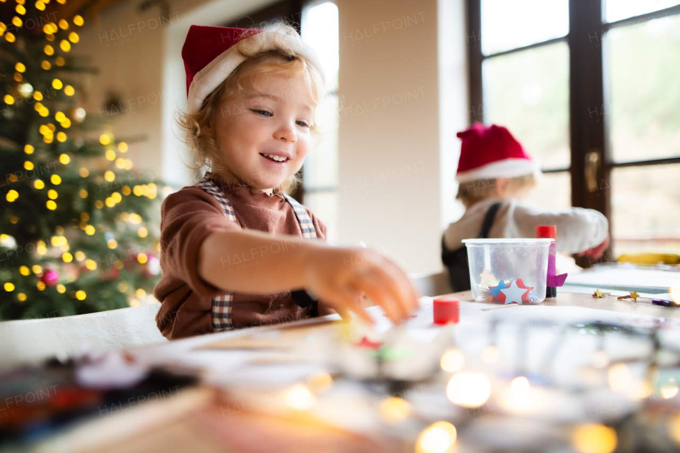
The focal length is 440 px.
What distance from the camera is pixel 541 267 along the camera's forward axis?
679 mm

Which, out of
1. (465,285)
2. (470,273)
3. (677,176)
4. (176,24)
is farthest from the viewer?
(176,24)

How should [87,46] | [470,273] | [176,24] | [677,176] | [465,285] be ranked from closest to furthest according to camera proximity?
[470,273]
[465,285]
[677,176]
[176,24]
[87,46]

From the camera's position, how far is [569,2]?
1.68 m

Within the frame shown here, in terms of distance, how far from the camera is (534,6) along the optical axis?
70.1 inches

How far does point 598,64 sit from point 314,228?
1355 millimetres

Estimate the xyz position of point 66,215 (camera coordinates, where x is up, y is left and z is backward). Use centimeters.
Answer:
(5, 123, -200)

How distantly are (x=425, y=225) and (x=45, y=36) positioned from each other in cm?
196

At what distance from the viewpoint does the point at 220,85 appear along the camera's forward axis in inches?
32.2

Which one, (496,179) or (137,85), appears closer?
(496,179)

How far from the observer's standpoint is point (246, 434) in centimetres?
23

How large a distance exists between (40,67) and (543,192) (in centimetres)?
225

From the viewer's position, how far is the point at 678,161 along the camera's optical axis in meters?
1.49

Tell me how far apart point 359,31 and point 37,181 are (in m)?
1.58

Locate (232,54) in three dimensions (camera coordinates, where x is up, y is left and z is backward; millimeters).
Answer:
(299, 186, -774)

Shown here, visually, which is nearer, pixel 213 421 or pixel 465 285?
pixel 213 421

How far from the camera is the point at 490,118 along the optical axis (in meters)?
1.92

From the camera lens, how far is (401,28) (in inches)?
74.6

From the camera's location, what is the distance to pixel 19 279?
72.2 inches

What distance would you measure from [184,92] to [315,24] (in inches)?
55.4

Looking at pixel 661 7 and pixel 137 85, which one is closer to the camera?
pixel 661 7

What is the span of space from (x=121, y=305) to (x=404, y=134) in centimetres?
155

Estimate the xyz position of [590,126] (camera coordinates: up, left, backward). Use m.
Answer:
(0.37, -0.92, -1.64)
